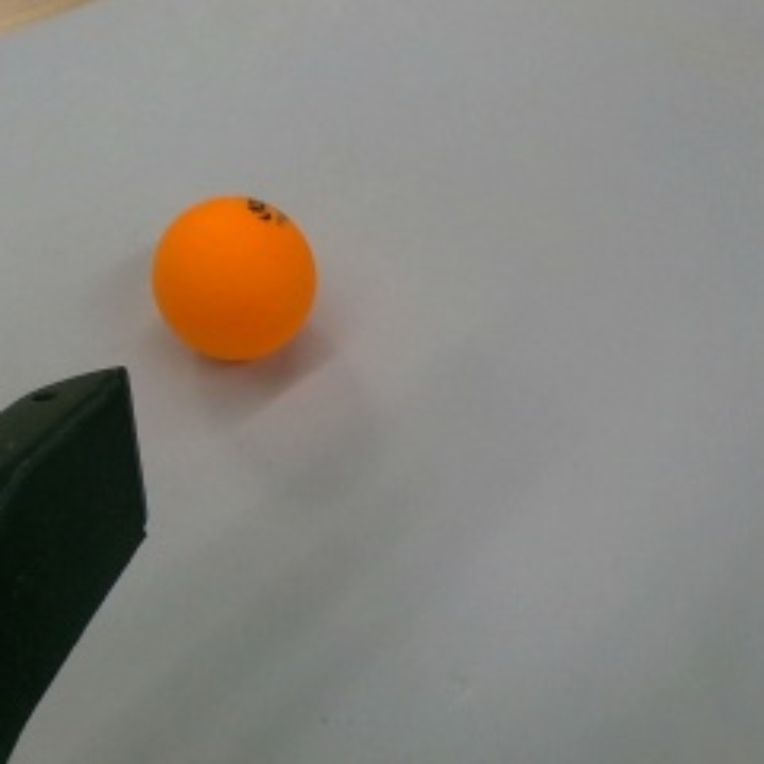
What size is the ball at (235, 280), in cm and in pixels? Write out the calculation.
Physical size ≈ 3.9 cm
Edge pixels: (235, 198), (235, 361)
Apparent size = 361 - 198 = 163 px
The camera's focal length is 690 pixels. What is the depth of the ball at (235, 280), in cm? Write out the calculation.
Distance = focal length · physical size / apparent size = 690 · 3.9 / 163 = 16.5 cm
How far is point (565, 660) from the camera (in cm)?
16.0
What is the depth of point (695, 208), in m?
0.244
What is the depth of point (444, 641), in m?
0.159
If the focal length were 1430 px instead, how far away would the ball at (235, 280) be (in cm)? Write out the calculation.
Distance = focal length · physical size / apparent size = 1430 · 3.9 / 163 = 34.2 cm
